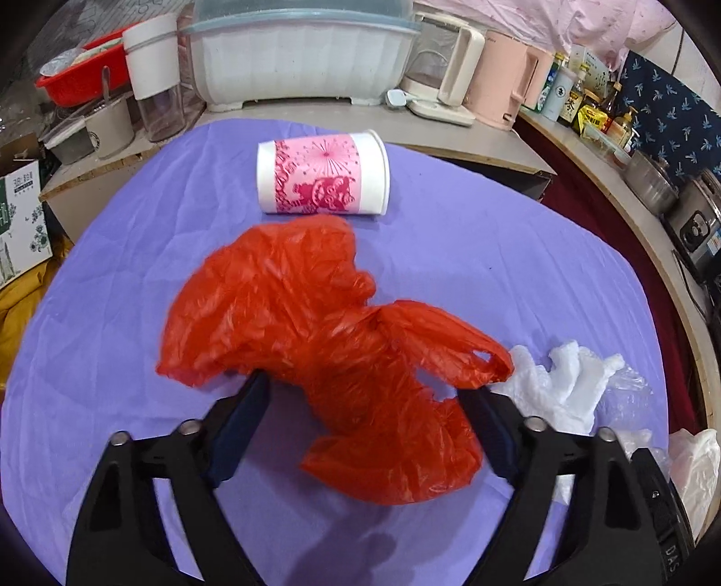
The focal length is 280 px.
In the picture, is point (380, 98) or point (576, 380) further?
point (380, 98)

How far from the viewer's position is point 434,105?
426 millimetres

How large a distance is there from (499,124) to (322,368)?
660 millimetres

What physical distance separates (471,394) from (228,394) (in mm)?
111

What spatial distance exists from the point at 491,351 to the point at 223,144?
298 millimetres

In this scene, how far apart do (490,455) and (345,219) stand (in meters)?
0.17

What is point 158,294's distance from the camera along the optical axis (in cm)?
14.0

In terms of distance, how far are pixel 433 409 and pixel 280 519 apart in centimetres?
8.9

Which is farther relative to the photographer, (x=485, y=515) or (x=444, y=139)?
(x=444, y=139)

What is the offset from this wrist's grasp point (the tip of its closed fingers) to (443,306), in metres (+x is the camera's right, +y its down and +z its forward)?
(0.052, -0.026, 0.041)

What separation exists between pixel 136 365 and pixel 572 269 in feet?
1.20

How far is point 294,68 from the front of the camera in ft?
1.04

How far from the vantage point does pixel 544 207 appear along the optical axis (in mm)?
274

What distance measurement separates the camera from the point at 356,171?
0.16 m

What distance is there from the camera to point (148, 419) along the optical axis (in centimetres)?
10.1

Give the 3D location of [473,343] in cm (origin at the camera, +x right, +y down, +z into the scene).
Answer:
(3.8, 1.7, 8.8)

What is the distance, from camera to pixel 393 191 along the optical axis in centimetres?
22.6

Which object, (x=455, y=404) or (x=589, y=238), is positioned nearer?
(x=455, y=404)

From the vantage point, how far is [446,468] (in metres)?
0.09

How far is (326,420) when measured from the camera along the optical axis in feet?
0.32

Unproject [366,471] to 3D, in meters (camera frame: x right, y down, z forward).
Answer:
(0.002, 0.065, 0.085)

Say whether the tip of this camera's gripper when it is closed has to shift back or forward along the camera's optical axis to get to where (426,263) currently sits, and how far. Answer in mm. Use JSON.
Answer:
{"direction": "forward", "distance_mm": 57}

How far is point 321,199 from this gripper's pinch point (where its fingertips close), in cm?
10.3

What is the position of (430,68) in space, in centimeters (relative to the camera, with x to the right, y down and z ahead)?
(17.3, -56.4, 51.3)

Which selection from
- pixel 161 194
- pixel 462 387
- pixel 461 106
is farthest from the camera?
pixel 461 106

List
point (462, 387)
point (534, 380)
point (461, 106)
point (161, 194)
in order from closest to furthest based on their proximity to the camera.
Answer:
point (462, 387) → point (534, 380) → point (161, 194) → point (461, 106)

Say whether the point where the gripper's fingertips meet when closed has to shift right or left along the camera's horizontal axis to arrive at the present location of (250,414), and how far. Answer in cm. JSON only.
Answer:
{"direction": "left", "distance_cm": 4.0}
